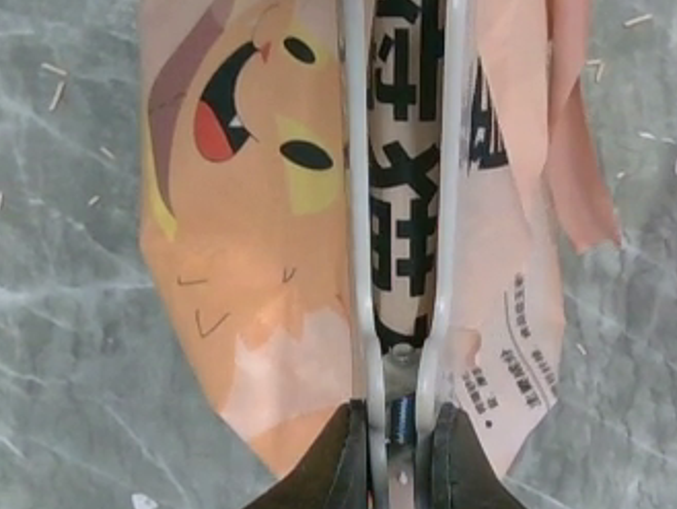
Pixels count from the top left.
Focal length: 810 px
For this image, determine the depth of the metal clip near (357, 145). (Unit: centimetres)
13.6 cm

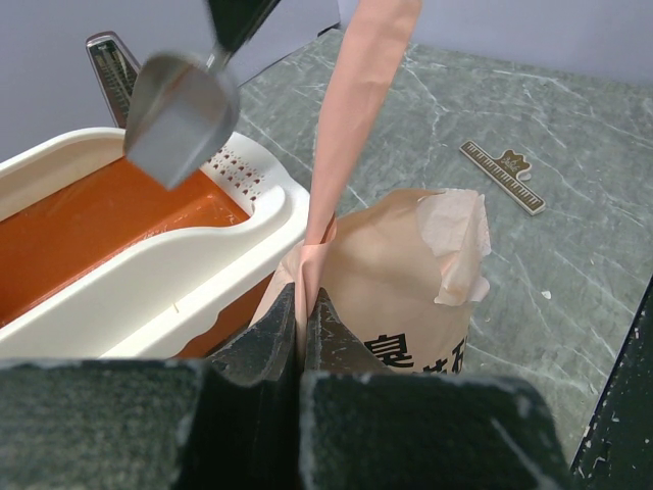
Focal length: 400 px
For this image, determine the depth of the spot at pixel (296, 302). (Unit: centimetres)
12.1 cm

